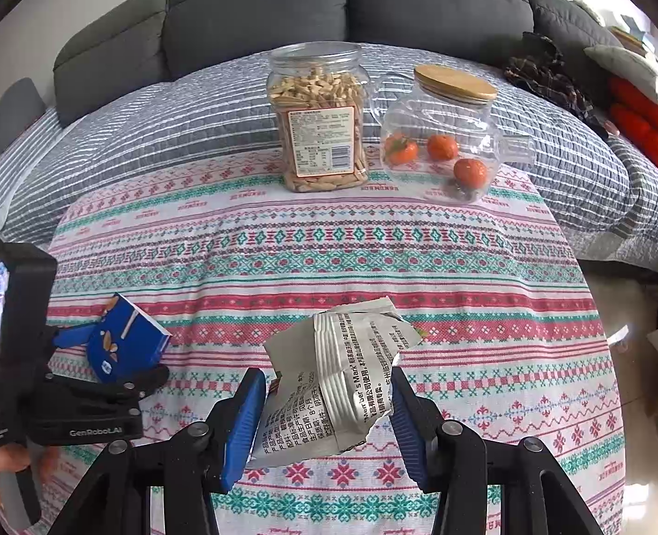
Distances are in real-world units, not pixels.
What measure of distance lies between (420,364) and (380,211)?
0.151 m

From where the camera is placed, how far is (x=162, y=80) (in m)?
0.660

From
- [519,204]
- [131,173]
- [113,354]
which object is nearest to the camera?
[113,354]

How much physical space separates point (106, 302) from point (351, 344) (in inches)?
10.60

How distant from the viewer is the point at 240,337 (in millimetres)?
201

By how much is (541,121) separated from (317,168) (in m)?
0.393

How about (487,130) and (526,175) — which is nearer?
(487,130)

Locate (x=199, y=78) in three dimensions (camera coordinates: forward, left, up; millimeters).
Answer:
(555, 319, 488)

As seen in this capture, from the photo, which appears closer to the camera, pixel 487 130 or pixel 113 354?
pixel 113 354

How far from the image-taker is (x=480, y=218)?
0.266 m

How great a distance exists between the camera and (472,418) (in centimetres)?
15.4

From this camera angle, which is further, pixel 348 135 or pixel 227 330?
pixel 348 135

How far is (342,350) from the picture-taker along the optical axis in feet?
0.389

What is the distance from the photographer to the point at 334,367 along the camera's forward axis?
0.111 metres

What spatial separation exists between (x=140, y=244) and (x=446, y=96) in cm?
34.9

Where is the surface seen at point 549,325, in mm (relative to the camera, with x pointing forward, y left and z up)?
(195, -196, -44)

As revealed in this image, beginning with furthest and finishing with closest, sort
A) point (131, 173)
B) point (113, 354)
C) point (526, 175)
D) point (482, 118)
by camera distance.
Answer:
point (131, 173) > point (526, 175) > point (482, 118) > point (113, 354)

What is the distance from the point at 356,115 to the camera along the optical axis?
23.1cm

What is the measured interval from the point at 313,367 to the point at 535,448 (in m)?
0.090

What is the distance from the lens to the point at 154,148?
366 millimetres

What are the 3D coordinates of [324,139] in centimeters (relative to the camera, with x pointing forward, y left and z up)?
(24.6, 0.4, 11.8)

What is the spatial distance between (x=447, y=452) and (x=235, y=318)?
18.1 cm

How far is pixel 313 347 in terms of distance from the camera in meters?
0.122
